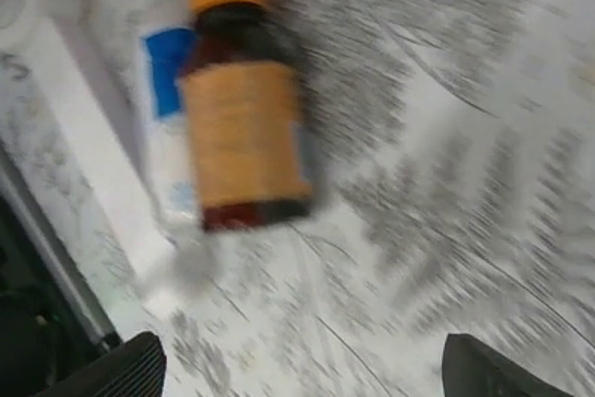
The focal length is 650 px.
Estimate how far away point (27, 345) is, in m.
0.333
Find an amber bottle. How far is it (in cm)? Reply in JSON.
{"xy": [241, 98], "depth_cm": 22.8}
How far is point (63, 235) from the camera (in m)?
0.356
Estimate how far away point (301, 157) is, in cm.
24.1
